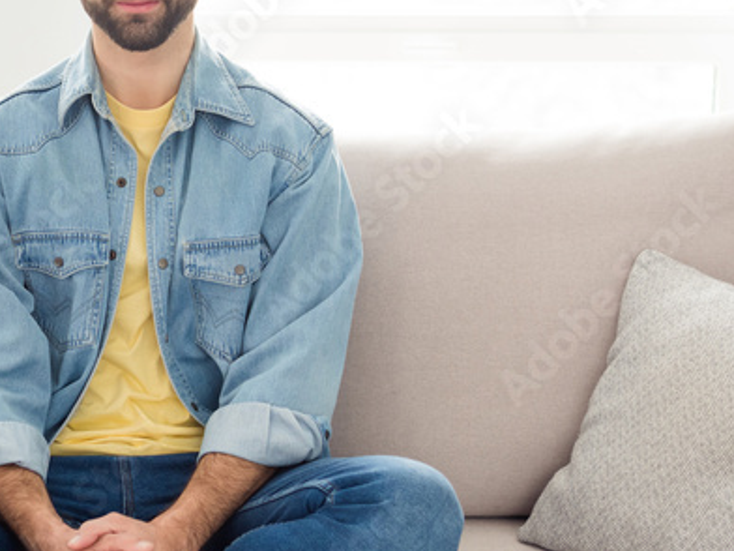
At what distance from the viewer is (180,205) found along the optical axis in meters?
1.91

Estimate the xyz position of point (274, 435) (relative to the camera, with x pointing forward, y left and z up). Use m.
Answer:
(1.77, 0.11, -0.19)

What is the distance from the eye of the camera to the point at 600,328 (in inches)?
80.4

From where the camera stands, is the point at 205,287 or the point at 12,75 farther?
the point at 12,75

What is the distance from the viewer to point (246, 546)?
65.7 inches

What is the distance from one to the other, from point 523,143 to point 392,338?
335mm

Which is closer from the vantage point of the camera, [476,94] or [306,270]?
[306,270]

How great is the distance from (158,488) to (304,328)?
0.26m

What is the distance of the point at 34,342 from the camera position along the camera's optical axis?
1.82 m

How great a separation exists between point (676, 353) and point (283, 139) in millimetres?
544

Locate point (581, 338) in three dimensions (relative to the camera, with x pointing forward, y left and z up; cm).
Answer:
(204, -28, -8)

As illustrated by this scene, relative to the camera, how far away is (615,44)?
10.8ft

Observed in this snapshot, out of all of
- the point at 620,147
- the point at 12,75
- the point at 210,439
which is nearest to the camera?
the point at 210,439

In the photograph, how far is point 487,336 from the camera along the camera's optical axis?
203 centimetres

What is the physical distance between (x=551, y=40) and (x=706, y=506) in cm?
167

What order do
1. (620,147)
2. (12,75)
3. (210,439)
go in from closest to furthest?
(210,439)
(620,147)
(12,75)

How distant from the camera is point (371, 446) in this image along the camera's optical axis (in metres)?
2.02

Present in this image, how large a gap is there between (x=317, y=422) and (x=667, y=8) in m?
1.78

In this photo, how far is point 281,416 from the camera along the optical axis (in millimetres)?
1787

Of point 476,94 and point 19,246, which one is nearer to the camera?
point 19,246

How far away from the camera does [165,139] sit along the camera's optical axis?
1910 millimetres

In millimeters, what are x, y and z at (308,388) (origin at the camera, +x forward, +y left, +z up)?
(1818, 71, -135)

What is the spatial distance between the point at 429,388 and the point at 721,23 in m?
1.57
